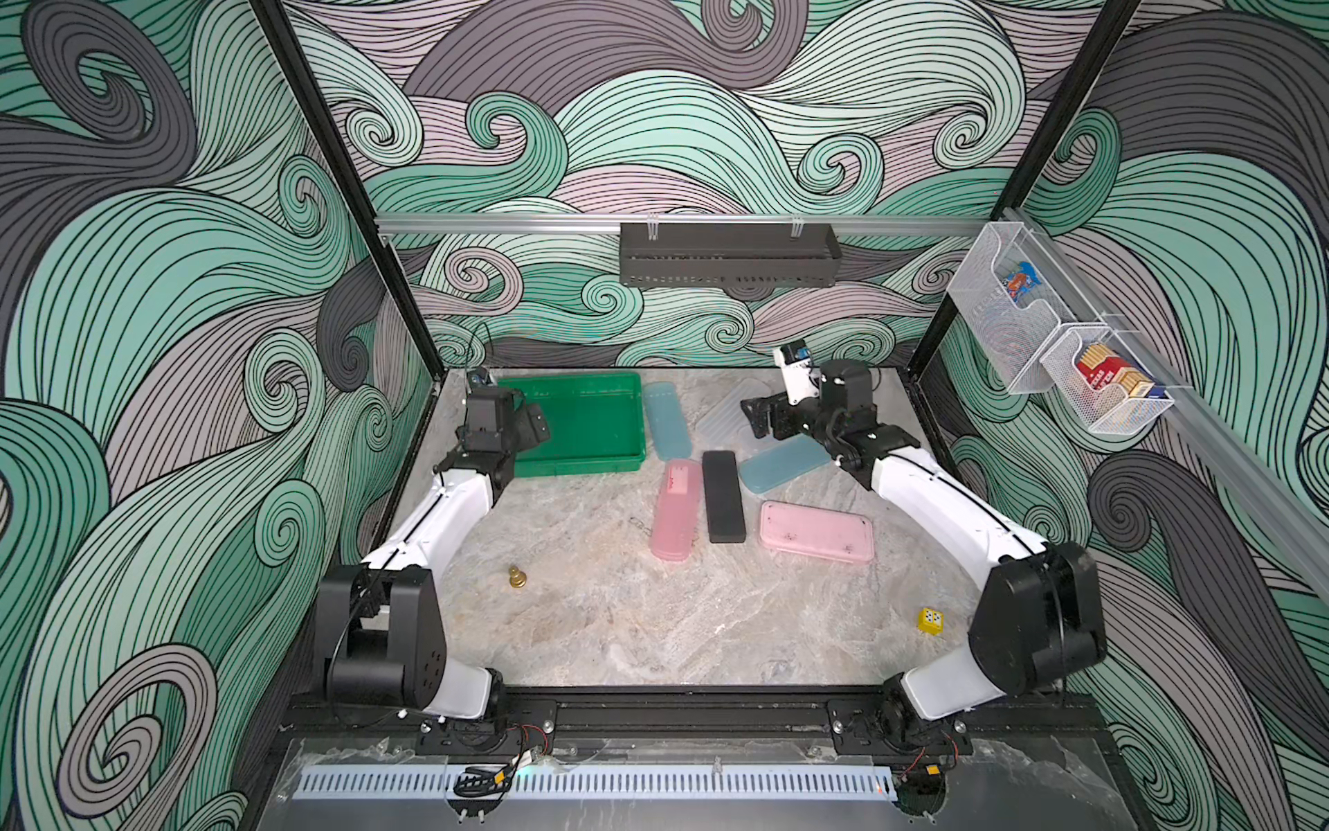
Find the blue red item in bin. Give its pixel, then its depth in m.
(1016, 282), 0.857 m
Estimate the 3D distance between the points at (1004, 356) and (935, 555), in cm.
37.5
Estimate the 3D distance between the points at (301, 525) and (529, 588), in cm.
37.6
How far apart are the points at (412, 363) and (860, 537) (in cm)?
102.8
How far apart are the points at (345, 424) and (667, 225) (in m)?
0.702
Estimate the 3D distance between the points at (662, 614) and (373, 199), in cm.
92.9
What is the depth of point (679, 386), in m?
1.208
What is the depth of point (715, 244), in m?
0.967
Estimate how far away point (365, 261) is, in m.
0.983
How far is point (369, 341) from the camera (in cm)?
99.3
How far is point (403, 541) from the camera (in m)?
0.491
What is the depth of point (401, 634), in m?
0.431
